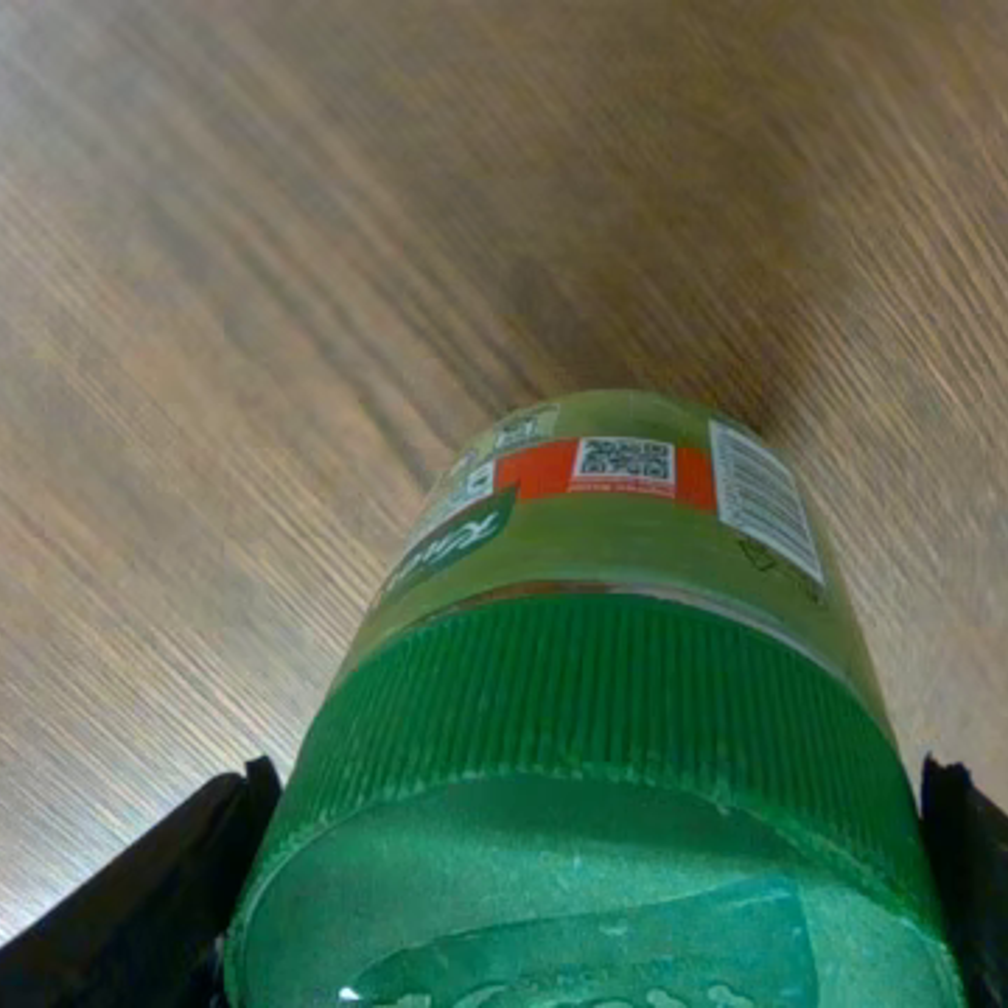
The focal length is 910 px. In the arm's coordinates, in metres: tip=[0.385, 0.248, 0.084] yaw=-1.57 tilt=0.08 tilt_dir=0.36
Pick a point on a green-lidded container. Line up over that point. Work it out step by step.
Green-lidded container: at (667, 684)
Spot straight below the gripper: (589, 521)
Gap right in the image ~ 0.008 m
Gap up in the image ~ 0.024 m, after correcting for the viewing angle (in raw pixels, the point is below the landing spot)
Image right, in the arm's axes = (cos(yaw), sin(yaw)) = (cos(-1.57), sin(-1.57)) = (0.001, -1.000)
Image up, in the arm's axes = (-sin(yaw), cos(yaw)) = (1.000, 0.001)
Move = gap right * image right + gap up * image up = 0.008 * (0.001, -1.000) + 0.024 * (1.000, 0.001) = (0.024, -0.008) m
Goal = tip + move = (0.385, 0.248) + (0.024, -0.008) = (0.409, 0.240) m
Distance to move = sqrt(0.024**2 + (-0.008)**2) = 0.025 m
Lined up already (within 0.02 m)? 0.025 >= 0.02, so no
